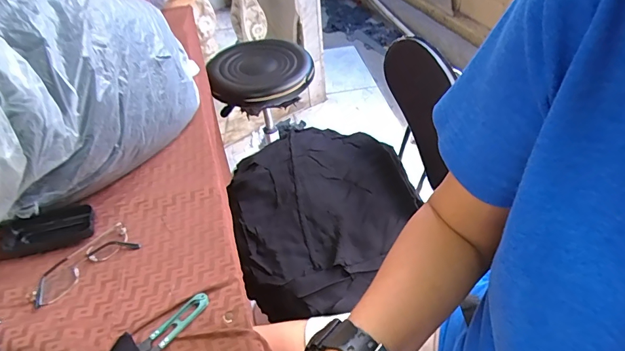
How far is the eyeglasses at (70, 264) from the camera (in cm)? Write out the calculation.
Endpoints: (28, 299), (128, 235)
Actual span ≈ 14.8 cm
Span in pixels = √((128 - 28)² + (299 - 235)²) = 119 px
Focal length ≈ 390 px
Distance = focal length × actual span / span in pixels = 390 × 14.8 / 119 = 48.5 cm
